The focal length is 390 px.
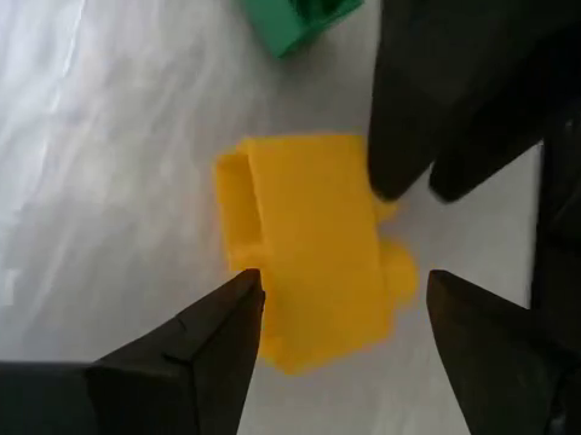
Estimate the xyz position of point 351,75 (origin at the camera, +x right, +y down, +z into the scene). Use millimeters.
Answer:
(25, -59, 161)

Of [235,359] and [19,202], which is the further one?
[19,202]

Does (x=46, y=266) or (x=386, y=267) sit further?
(x=386, y=267)

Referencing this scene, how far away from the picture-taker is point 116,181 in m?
0.116

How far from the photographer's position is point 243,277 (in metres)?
0.099

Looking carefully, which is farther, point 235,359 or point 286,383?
point 286,383

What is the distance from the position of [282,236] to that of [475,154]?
71mm

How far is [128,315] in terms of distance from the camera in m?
0.116

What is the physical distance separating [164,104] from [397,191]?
79 millimetres

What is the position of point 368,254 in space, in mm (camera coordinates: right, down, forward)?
(25, 12, 123)

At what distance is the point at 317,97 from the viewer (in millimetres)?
153

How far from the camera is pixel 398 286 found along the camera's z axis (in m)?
0.130

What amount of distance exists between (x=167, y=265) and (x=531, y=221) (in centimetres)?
20.3

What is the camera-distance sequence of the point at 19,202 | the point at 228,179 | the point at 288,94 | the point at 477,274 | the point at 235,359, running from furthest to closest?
the point at 477,274
the point at 288,94
the point at 228,179
the point at 19,202
the point at 235,359

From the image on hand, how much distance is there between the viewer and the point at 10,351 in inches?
3.99

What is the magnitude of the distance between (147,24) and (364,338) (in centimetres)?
11.9

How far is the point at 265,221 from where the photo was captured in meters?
0.110

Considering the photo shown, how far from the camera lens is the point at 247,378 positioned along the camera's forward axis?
9.1 centimetres

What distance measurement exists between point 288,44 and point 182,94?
0.129 ft

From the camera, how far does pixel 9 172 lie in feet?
0.339

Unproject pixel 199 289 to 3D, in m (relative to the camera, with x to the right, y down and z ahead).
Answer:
(-0.029, 0.023, 0.126)

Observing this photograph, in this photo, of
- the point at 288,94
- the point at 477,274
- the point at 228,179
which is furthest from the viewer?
the point at 477,274

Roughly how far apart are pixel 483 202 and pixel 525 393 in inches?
6.04
